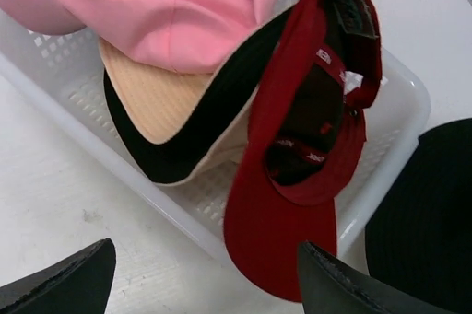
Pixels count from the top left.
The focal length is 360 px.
The pink bucket hat at (x=175, y=26) is, relative to the gripper in this image, on the left.
The horizontal direction the pink bucket hat at (x=175, y=26) must move in the image to reach the basket at (x=56, y=70) is left.
For the red cap at (x=271, y=215) to get to the basket at (x=56, y=70), it must be dragged across the image to the left.
the depth move for the red cap at (x=271, y=215) to reach the basket at (x=56, y=70), relative to the camera, is farther
the on-screen vertical direction for getting the pink bucket hat at (x=175, y=26) to the red cap at (x=271, y=215) is down
In this shot, the vertical image direction of the red cap at (x=271, y=215) with respect to the basket at (x=56, y=70) is down.
